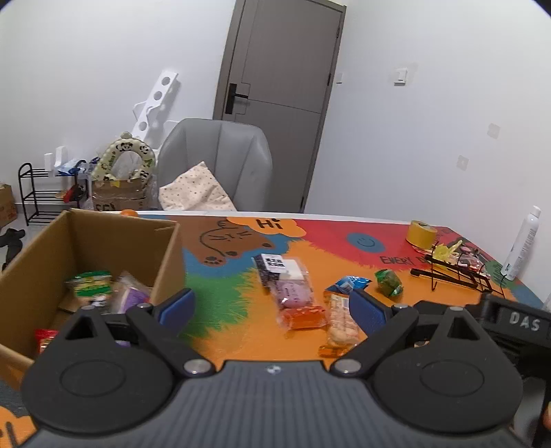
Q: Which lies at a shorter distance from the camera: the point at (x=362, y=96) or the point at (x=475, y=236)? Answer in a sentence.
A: The point at (x=475, y=236) is nearer the lens.
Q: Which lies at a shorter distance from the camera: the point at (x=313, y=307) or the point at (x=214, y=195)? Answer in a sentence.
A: The point at (x=313, y=307) is nearer the lens.
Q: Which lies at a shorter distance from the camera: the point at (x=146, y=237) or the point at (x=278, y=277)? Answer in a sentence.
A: The point at (x=146, y=237) is nearer the lens.
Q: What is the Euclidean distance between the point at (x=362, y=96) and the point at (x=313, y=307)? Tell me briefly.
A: Around 157.8 centimeters, point to point.
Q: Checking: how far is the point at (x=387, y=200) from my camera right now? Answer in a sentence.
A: Its depth is about 127.0 centimeters.
